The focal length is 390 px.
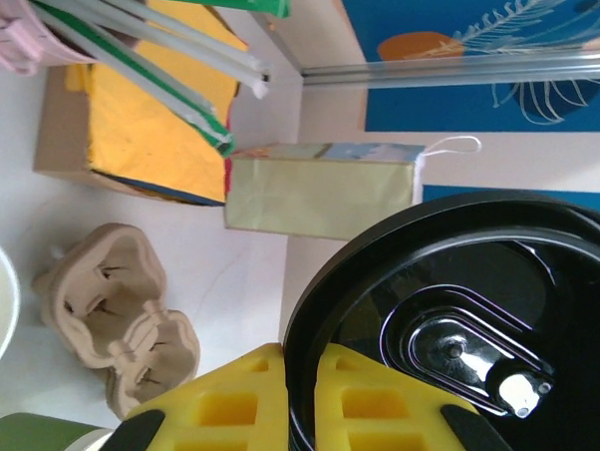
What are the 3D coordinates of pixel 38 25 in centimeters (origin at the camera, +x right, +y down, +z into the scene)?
(-13.0, -9.9, 18.9)

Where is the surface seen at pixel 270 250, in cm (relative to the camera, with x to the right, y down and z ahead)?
(-5.6, 4.8, 75.2)

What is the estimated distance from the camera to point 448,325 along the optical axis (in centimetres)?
9.8

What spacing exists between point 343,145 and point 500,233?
1.721ft

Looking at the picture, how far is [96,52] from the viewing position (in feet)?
0.725

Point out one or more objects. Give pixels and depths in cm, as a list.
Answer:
- lid (454,330): 9.8 cm

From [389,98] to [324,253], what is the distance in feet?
1.205

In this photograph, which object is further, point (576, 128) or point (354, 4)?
point (576, 128)

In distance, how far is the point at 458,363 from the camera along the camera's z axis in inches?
3.97

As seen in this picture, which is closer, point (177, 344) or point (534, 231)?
point (534, 231)

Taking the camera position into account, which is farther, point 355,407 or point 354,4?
point 354,4

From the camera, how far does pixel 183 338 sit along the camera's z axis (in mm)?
419

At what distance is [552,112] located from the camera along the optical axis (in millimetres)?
743

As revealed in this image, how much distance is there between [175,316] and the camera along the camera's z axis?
0.400 metres

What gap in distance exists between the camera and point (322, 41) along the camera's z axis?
752 mm

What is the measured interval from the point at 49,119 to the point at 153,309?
0.628 feet

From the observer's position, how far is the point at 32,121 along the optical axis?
301mm

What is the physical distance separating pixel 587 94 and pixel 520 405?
0.834 metres
